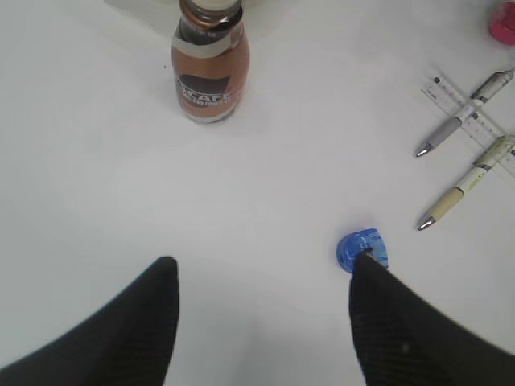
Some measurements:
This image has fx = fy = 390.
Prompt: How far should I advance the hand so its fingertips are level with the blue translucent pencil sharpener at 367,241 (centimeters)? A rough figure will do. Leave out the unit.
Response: 20

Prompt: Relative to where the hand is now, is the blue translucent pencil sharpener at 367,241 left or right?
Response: right

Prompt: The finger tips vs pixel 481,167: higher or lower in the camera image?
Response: lower

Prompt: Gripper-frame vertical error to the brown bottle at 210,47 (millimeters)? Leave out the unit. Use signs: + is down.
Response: -61

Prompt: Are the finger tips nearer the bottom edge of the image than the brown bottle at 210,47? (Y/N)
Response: Y

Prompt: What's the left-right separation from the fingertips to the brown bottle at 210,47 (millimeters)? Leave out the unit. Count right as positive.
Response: -33

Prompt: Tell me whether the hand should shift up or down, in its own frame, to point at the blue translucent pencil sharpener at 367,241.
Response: down

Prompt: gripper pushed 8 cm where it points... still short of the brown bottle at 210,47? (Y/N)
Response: Y

